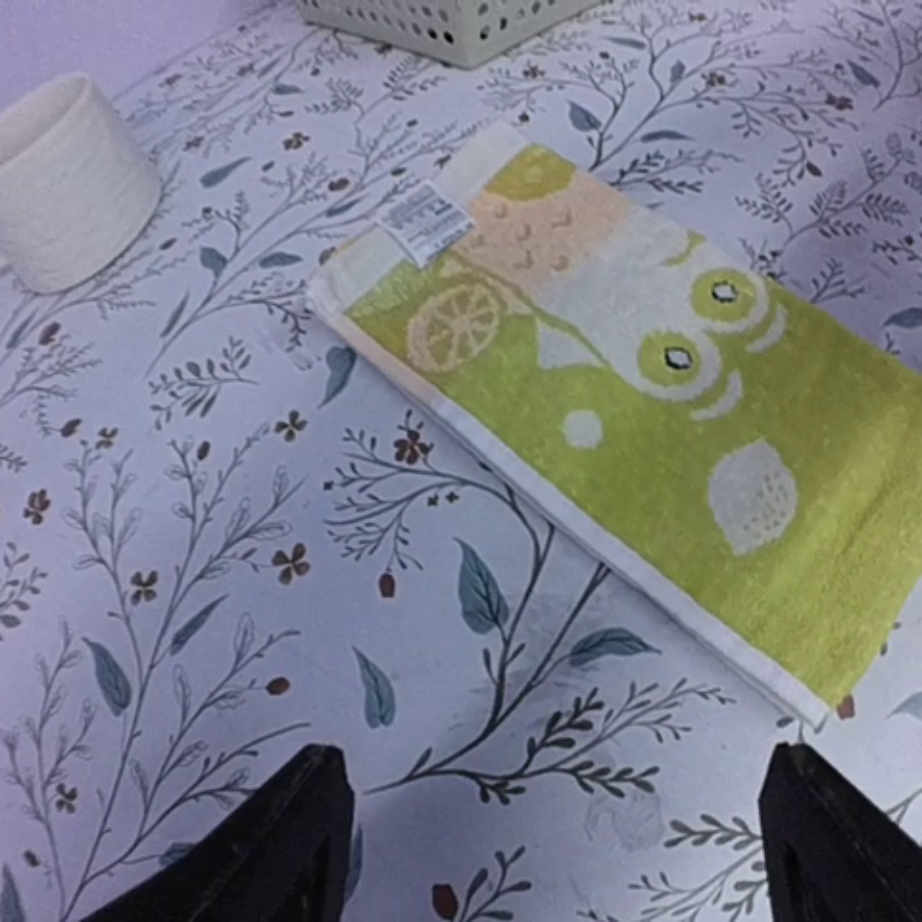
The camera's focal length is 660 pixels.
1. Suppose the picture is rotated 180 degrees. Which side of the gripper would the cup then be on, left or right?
Right.
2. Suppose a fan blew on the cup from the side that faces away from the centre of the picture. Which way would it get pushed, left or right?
Right.
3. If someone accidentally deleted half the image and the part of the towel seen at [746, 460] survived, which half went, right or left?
Left.
